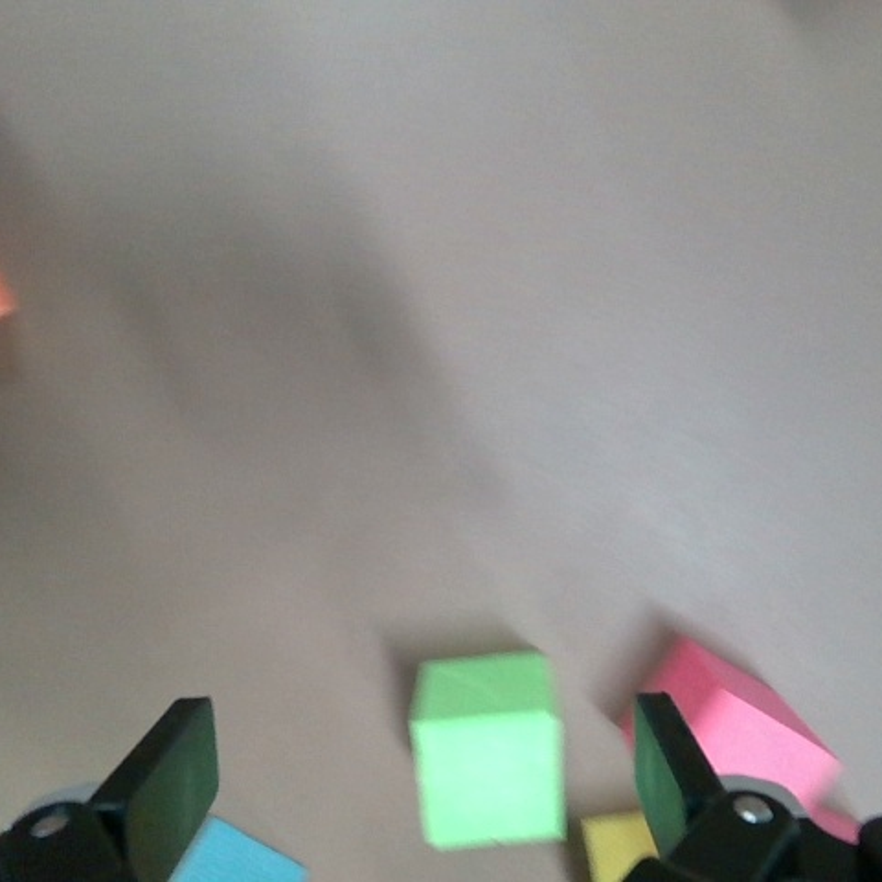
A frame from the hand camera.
Looking at a see-through print of this image from behind, is the green block at (487, 726) to the left or right of the pink block at (748, 730)?
(1) left (2) right
-> 2
If a cloth were dragged sideways across the view toward the left, which would be the final one it met, the green block at (487, 726) or the pink block at (748, 730)?
(1) the pink block (2) the green block
-> 2
